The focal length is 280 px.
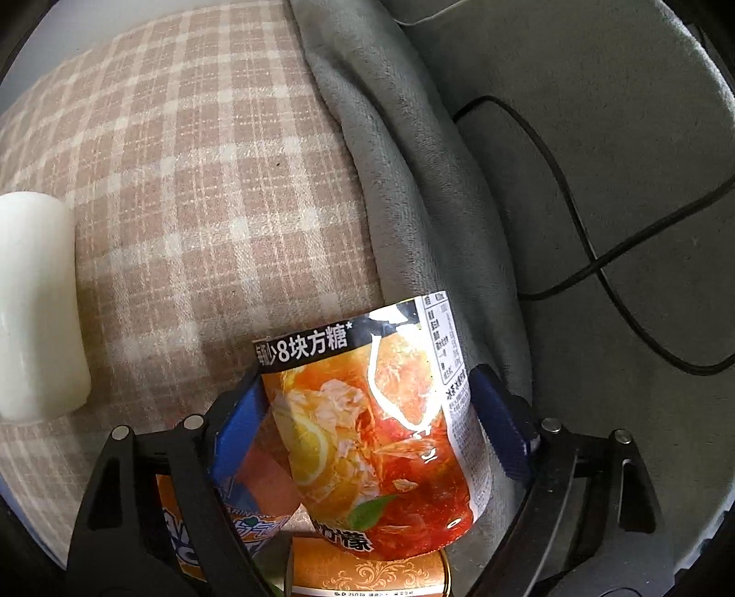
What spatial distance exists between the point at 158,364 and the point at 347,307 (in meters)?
0.098

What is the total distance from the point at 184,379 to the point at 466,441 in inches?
4.68

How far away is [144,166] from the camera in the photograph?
102 millimetres

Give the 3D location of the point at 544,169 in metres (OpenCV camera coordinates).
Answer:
(0.065, -0.045, 0.084)

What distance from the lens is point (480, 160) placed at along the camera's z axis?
11.3cm

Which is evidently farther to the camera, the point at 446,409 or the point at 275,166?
the point at 275,166

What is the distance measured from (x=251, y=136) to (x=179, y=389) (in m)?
0.132

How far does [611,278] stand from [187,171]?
0.611ft

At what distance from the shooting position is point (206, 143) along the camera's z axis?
4.56 inches

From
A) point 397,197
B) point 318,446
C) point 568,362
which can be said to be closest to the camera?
point 318,446

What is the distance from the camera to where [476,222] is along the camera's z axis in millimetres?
109

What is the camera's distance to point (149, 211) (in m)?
0.104

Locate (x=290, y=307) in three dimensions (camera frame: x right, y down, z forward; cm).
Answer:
(-3.7, 0.8, 12.7)

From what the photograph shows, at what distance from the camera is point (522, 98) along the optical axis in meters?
0.082

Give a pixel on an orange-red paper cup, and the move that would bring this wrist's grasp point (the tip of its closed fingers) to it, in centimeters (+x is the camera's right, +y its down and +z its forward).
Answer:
(377, 409), offset (0.1, -0.5, -5.9)

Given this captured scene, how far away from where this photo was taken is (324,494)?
0.229ft

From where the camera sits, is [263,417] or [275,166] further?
[275,166]

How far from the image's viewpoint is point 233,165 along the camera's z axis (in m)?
0.121
